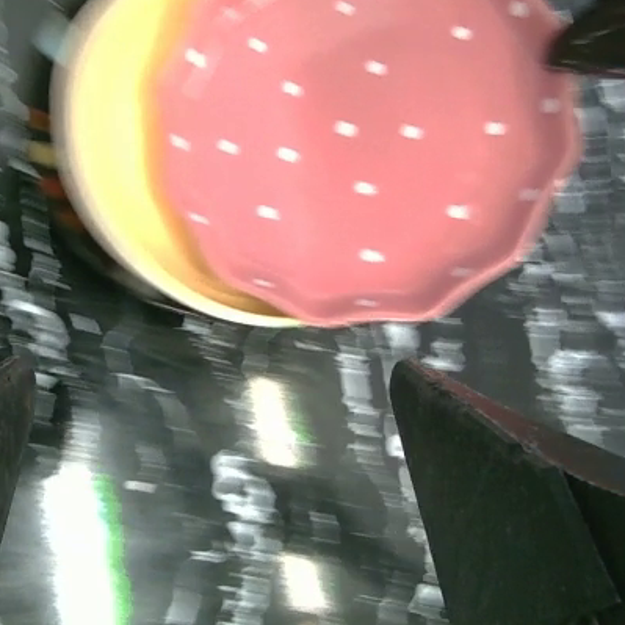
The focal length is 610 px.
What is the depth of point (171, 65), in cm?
30.2
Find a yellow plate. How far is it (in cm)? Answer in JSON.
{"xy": [130, 27], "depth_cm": 30.1}
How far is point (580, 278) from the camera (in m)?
0.531
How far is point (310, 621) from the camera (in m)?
0.371
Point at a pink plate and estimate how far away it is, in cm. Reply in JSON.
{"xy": [373, 137], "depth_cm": 28.9}
